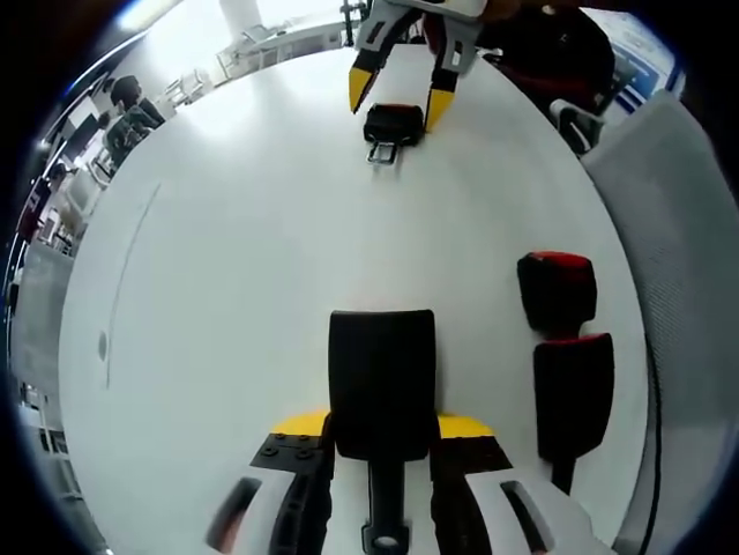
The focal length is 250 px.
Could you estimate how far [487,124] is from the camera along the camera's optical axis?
0.645ft

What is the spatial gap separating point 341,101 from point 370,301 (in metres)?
0.248

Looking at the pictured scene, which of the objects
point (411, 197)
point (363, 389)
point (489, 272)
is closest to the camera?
point (363, 389)

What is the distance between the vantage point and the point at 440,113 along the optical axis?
172mm

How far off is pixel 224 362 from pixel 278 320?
0.170ft

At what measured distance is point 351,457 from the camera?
0.093 metres

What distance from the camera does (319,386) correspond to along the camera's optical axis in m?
0.131

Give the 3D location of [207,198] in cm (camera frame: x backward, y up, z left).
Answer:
(-18.8, 9.5, 17.2)

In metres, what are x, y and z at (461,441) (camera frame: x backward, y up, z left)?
(-0.073, -0.053, -0.029)

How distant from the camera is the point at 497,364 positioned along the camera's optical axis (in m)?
0.128

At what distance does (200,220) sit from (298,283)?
13.6cm

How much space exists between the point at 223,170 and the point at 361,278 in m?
0.204

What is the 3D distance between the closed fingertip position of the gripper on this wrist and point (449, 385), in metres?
0.039

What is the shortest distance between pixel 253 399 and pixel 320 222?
0.128m

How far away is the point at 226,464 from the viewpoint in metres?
0.115

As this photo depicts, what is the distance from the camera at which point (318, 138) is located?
0.198 meters

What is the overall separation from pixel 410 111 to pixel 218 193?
0.196 metres

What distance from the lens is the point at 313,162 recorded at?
186 mm

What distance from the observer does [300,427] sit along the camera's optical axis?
3.27 inches

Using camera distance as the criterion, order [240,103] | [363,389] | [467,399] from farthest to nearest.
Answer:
[240,103] > [467,399] > [363,389]

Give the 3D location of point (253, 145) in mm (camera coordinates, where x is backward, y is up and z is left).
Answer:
(-207, 163, 138)

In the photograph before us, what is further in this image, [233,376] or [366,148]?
[366,148]

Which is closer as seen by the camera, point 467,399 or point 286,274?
point 467,399

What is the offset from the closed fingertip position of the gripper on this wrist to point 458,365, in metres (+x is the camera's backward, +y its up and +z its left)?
(-0.014, 0.017, -0.042)

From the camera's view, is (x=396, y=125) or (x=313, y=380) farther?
(x=396, y=125)

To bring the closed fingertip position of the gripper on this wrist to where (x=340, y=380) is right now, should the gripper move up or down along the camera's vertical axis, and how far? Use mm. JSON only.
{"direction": "up", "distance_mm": 21}

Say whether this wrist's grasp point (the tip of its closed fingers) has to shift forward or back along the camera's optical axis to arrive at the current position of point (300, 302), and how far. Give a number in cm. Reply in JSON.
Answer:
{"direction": "forward", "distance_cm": 3.2}
